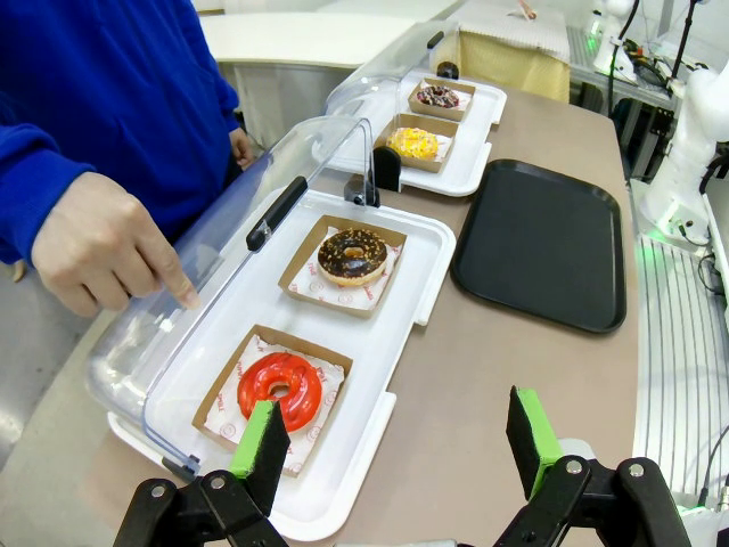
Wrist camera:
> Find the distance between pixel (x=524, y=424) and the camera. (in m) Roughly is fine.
roughly 0.12 meters
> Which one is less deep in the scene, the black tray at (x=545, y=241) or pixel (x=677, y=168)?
the black tray at (x=545, y=241)
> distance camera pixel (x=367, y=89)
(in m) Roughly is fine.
roughly 0.63 meters
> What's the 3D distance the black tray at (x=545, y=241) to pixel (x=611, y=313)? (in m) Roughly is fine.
roughly 0.16 meters
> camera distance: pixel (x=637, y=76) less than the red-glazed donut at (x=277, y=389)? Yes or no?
no
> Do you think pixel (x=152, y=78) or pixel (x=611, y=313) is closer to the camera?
pixel (x=152, y=78)
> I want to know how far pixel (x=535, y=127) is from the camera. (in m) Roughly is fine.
roughly 0.84 meters
